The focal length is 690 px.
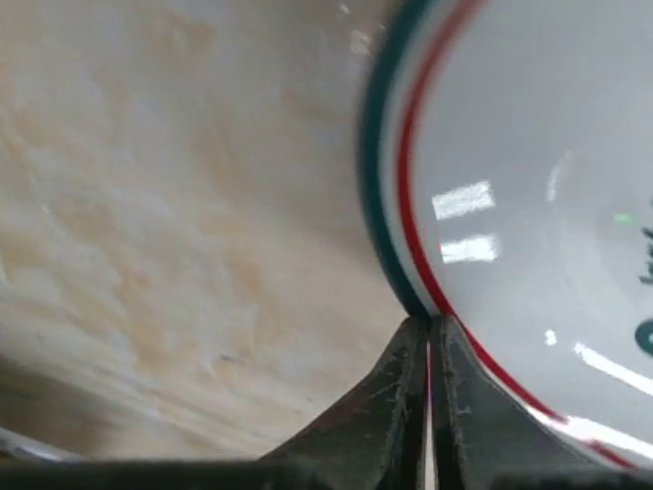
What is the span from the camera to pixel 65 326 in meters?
0.199

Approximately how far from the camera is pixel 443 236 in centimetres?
13.1

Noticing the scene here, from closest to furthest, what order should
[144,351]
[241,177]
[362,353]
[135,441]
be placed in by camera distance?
[241,177] → [362,353] → [144,351] → [135,441]

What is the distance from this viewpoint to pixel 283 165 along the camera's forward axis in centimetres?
13.2

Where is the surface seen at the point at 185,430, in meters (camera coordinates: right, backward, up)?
(-0.045, -0.240, -0.062)

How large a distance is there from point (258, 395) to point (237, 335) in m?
0.033

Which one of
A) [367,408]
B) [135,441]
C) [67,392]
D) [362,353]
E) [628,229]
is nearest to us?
[367,408]

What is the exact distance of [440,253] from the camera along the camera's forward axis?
134 millimetres

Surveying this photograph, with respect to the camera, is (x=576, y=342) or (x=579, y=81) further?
(x=576, y=342)

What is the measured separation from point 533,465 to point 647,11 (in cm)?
6.2

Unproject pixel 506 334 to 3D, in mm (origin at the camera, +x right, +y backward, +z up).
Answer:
(39, -145, -20)

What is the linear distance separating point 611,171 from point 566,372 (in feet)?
0.192

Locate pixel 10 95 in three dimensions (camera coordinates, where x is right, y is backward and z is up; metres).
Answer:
(-0.056, -0.134, 0.027)

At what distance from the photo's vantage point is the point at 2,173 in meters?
0.153

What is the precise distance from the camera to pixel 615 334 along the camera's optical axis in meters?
0.136

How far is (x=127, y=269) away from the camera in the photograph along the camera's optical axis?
171mm

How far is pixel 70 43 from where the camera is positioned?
12.2cm

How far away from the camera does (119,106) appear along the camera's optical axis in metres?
0.130

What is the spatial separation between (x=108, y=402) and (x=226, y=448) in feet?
0.139

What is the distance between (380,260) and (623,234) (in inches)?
2.02

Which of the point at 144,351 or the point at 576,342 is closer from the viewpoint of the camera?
the point at 576,342

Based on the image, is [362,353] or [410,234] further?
[362,353]
